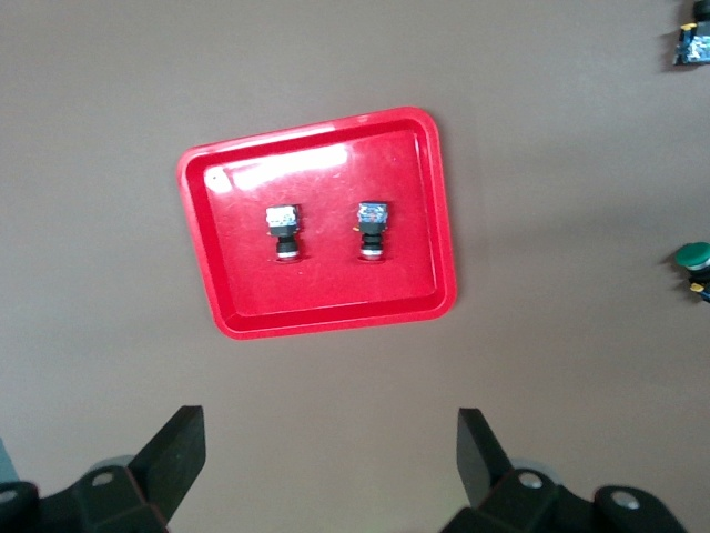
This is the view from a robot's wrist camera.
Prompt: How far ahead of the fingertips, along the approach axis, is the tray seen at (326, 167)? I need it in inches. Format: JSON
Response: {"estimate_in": 16.0}

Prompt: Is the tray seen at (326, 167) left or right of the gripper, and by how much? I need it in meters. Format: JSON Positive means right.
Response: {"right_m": -0.031}

